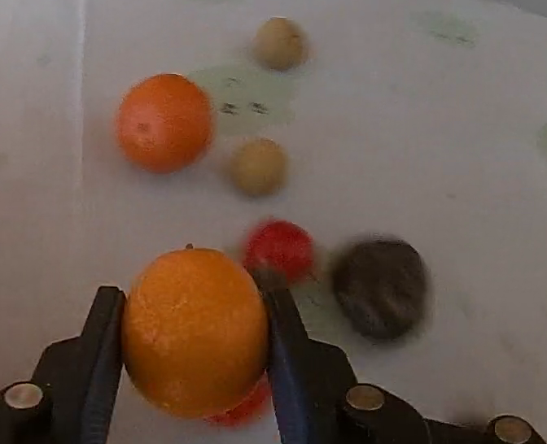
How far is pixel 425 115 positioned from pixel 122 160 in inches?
6.84

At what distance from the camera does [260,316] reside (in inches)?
4.17

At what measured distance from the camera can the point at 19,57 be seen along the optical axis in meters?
0.20

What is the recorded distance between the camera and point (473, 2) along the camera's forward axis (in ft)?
1.23

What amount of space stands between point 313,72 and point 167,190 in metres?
0.11

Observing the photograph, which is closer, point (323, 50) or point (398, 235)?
point (398, 235)

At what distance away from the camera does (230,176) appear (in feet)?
0.70

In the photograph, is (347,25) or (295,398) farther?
(347,25)

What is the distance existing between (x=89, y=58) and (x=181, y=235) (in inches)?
3.97

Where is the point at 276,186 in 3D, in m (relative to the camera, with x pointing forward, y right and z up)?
(0.211, 0.001, 0.015)

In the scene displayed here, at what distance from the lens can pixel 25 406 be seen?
0.07m

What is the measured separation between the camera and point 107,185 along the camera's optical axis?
19.1 cm

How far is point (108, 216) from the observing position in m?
0.18

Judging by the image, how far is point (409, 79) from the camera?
288mm

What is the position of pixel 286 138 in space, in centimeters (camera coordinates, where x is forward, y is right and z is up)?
(23.4, 0.6, 3.9)

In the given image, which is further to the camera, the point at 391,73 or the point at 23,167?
the point at 391,73

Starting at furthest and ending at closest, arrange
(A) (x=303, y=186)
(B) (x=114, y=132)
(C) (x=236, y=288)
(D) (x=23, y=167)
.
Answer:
(A) (x=303, y=186) → (B) (x=114, y=132) → (D) (x=23, y=167) → (C) (x=236, y=288)

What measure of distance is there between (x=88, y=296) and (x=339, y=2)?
9.66 inches

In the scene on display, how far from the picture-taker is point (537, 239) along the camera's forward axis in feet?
0.85

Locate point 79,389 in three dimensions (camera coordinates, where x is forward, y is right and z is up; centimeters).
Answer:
(7.7, -3.2, -2.9)

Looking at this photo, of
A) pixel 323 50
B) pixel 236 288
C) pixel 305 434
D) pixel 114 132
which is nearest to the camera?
pixel 305 434

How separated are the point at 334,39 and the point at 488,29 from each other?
0.17 meters

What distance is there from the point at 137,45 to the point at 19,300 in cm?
14.0
